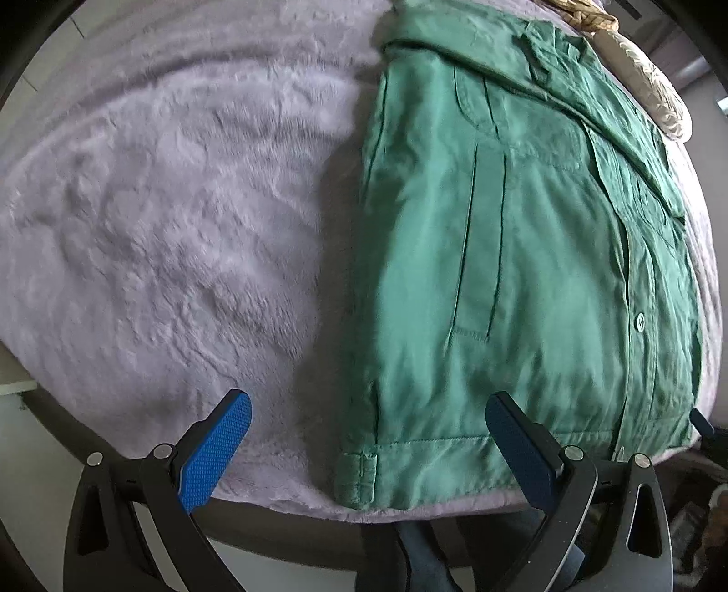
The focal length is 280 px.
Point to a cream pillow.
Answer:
(656, 90)

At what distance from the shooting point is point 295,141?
13.5 centimetres

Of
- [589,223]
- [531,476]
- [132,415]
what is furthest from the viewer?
[589,223]

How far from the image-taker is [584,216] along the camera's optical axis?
172 mm

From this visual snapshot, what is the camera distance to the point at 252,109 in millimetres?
129

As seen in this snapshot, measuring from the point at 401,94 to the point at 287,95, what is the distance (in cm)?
7.6

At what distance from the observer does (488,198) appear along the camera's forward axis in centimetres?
16.0

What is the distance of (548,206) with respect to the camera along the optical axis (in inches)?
6.63

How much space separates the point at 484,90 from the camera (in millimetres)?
179

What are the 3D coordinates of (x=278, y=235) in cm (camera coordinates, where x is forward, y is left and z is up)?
(13.0, 4.2, 3.7)

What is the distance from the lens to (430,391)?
0.131m

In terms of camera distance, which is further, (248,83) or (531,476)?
(248,83)

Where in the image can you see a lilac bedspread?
(158,204)

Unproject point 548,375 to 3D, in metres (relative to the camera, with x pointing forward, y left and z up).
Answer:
(0.140, -0.112, -0.039)

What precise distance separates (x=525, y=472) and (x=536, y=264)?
131 mm

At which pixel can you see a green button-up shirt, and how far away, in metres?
(515, 254), 0.153 metres

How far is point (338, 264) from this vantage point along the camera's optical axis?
0.444ft

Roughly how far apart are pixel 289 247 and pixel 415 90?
0.474 ft

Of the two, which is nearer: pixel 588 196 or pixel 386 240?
pixel 386 240

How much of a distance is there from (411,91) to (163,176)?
16.9cm
